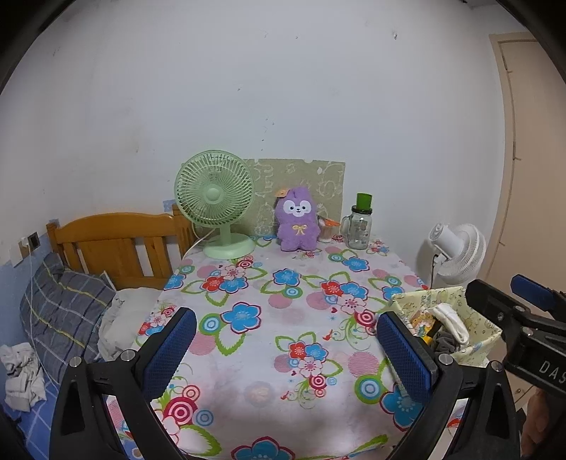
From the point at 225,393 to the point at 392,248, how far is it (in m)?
0.877

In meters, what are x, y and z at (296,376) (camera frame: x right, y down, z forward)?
(0.018, 0.204, 0.302)

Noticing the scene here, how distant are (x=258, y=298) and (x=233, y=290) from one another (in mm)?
69

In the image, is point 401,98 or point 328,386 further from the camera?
point 401,98

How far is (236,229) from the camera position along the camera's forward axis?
804mm

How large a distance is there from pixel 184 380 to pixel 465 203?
4.281ft

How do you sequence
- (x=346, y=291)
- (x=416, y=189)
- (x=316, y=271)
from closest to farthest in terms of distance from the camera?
(x=346, y=291), (x=316, y=271), (x=416, y=189)

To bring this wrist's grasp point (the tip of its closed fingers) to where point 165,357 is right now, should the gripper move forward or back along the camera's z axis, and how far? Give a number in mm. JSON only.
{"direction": "back", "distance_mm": 56}

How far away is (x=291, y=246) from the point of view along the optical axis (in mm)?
694

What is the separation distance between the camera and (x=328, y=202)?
2.606 feet

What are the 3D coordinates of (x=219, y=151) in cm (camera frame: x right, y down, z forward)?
(-16.4, -23.8, 48.6)

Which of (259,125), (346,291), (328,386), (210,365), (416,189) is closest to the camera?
(328,386)

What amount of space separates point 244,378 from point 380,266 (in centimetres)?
49.8

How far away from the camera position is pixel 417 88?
597 millimetres

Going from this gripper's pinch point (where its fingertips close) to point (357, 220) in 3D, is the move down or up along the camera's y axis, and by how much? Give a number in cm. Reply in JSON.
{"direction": "up", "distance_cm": 12.1}

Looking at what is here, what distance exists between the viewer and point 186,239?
2.480 ft

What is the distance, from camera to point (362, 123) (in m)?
0.671

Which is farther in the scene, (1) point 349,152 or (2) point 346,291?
(1) point 349,152

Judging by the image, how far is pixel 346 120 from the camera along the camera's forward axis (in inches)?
26.20

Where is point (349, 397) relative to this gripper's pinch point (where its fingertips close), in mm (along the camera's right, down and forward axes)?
(96, 190, 129)

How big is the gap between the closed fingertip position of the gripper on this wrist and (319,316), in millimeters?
328

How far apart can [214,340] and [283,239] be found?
408 mm

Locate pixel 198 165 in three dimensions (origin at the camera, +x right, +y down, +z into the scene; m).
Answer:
(-0.217, -0.204, 0.489)

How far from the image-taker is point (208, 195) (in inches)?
20.14

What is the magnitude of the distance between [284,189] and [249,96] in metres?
0.361

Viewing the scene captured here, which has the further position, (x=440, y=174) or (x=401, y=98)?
(x=440, y=174)

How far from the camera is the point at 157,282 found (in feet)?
2.724
